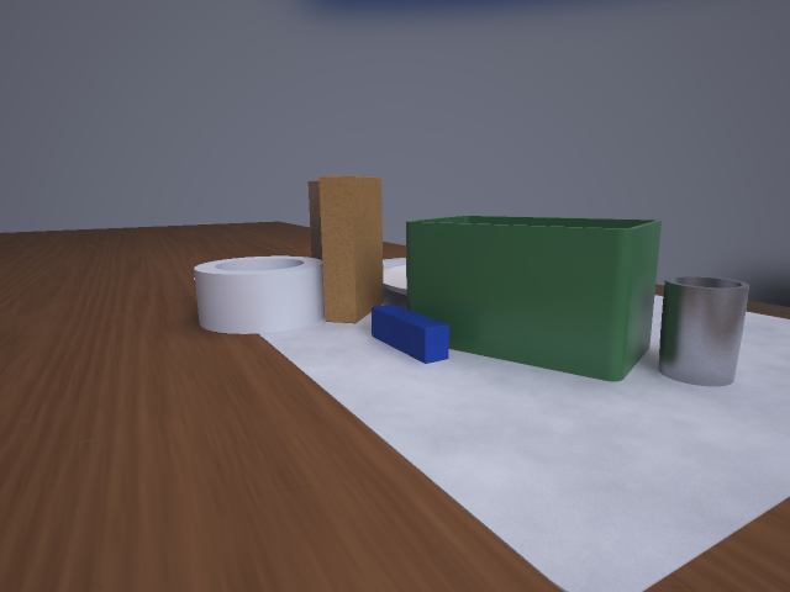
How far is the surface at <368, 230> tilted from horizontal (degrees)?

90

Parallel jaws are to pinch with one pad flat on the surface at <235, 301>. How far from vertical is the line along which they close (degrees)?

90

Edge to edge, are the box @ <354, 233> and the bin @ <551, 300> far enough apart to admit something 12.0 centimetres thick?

no

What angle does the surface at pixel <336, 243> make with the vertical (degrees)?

0

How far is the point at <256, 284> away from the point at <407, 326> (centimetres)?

13.3

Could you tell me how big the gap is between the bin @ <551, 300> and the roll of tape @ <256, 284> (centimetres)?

9.1

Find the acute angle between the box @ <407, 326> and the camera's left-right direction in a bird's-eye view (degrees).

60

